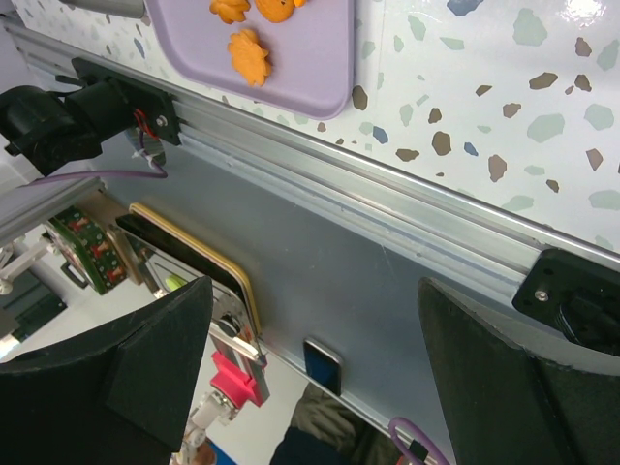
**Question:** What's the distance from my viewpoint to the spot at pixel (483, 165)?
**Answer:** Somewhere near 25.9 cm.

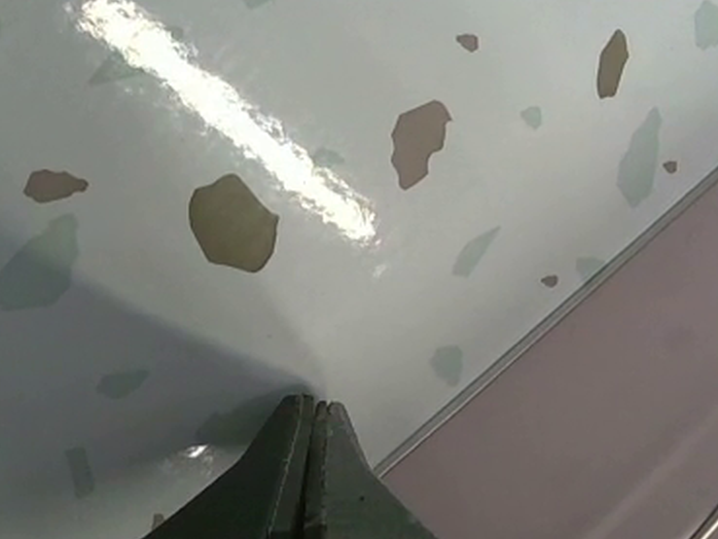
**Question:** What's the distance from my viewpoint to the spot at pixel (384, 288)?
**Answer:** Somewhere near 15.1 cm.

